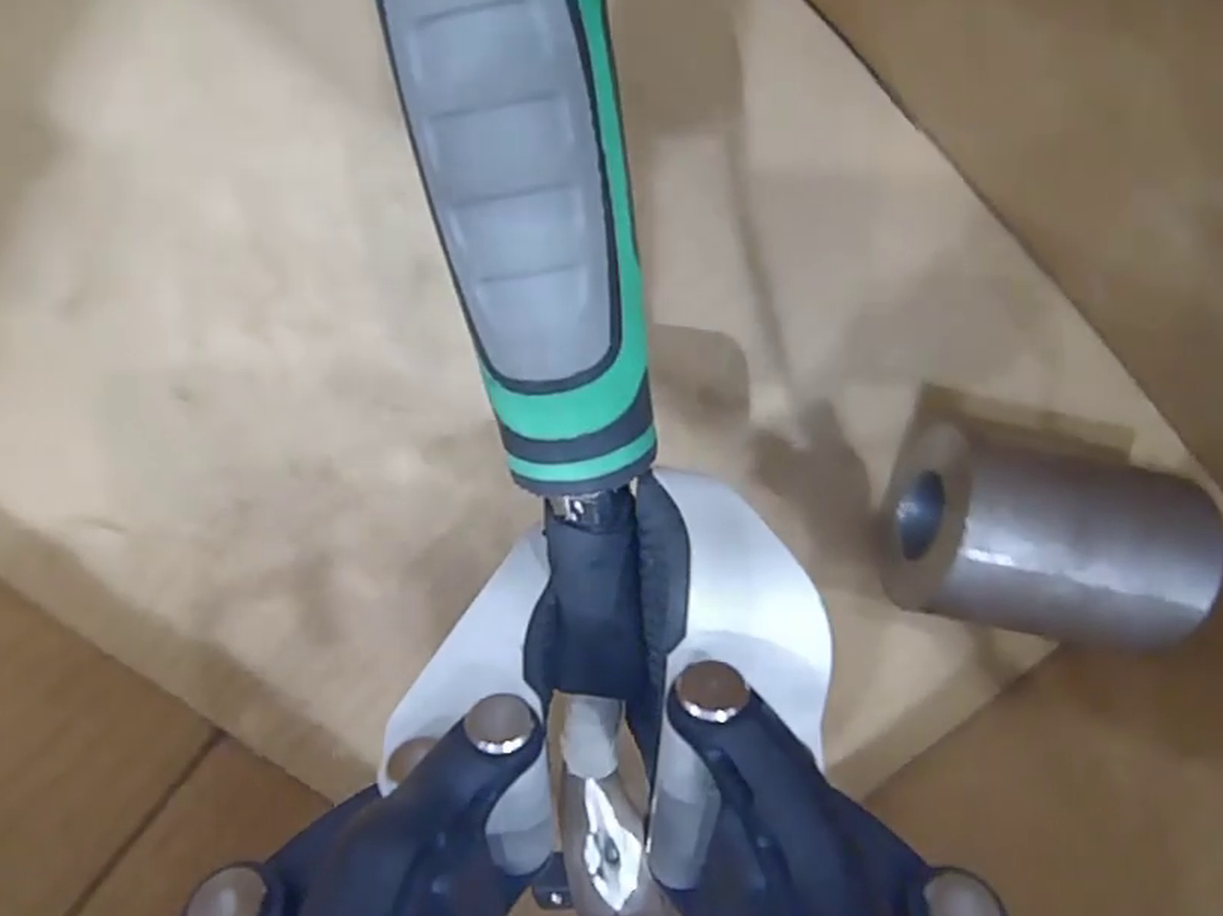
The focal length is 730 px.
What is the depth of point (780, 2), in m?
0.13
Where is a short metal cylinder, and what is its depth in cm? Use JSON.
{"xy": [1060, 560], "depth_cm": 13.3}
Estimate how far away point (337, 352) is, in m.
0.16
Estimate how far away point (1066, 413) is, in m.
0.16
